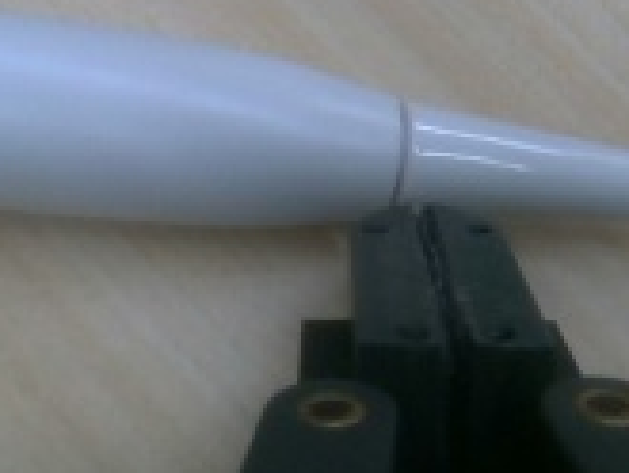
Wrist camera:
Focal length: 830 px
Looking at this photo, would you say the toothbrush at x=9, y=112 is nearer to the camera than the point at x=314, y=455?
Nope
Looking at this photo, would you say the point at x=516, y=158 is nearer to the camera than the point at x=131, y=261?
Yep
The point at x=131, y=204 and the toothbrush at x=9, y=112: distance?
0.019 meters
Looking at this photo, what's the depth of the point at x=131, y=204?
0.111 meters
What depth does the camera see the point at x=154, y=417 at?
0.112 meters
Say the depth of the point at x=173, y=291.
0.117 meters
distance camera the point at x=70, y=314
0.114 meters
